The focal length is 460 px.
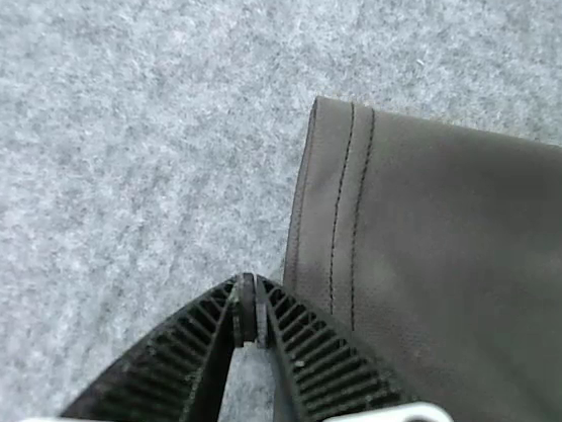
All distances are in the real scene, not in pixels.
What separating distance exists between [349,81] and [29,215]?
0.110 meters

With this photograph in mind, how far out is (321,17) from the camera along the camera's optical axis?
15.5cm

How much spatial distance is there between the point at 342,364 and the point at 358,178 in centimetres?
6.7

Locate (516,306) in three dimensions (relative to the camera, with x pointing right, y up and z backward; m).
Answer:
(0.071, -0.029, -0.141)

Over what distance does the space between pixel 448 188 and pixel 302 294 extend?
56mm

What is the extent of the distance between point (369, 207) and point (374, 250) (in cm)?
1.3

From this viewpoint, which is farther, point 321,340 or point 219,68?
point 219,68

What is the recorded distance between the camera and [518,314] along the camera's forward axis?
141 millimetres

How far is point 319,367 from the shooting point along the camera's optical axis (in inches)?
3.56

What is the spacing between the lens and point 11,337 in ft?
0.442

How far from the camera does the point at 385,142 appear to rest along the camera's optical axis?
14.5cm

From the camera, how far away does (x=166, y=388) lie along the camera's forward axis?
86mm

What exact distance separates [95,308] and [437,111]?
12.4 centimetres

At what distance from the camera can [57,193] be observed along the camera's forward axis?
0.465 ft

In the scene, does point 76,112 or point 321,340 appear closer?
point 321,340

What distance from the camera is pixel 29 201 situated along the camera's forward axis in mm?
141

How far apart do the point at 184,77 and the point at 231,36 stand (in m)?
0.021

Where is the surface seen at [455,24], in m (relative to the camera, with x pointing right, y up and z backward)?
(0.059, 0.063, -0.157)

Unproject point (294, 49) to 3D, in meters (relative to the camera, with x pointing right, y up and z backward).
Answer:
(0.004, 0.054, -0.153)

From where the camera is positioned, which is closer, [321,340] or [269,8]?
[321,340]

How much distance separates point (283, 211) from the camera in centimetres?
14.5
